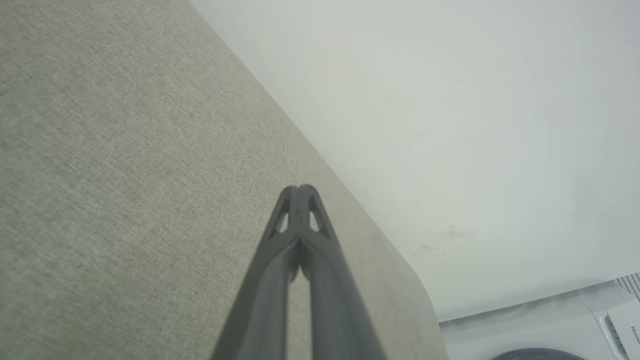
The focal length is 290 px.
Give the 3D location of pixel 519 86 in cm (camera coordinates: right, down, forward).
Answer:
(41.9, -19.8, 59.9)

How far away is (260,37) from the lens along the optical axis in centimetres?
56.6

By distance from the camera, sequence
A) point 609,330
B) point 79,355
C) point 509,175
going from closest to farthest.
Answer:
point 79,355
point 509,175
point 609,330

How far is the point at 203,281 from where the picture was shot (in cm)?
19.0

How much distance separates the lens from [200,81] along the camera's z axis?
28.0cm

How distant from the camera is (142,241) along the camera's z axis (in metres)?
0.167

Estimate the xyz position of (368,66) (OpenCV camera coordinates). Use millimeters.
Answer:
(99, -236, 589)

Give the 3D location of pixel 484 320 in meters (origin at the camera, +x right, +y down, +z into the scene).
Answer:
(0.643, 0.552, 1.138)

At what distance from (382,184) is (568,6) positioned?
20.23 inches

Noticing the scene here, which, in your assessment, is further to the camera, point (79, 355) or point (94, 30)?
point (94, 30)

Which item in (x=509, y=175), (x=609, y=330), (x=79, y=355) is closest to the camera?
(x=79, y=355)

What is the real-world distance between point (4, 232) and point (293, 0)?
549 mm

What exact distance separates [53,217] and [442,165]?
74.1 cm

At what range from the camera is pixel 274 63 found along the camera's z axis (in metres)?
0.595

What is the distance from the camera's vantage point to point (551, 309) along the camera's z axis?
101.7 cm

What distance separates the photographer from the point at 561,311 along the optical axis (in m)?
0.994

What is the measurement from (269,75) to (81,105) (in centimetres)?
48.0

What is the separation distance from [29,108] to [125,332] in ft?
0.427

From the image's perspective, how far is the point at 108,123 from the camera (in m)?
0.179

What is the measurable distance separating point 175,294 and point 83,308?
4.8 cm

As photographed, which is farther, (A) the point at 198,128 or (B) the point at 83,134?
(A) the point at 198,128

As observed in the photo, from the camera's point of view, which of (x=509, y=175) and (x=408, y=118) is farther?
(x=509, y=175)

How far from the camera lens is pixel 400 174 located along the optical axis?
0.754 metres
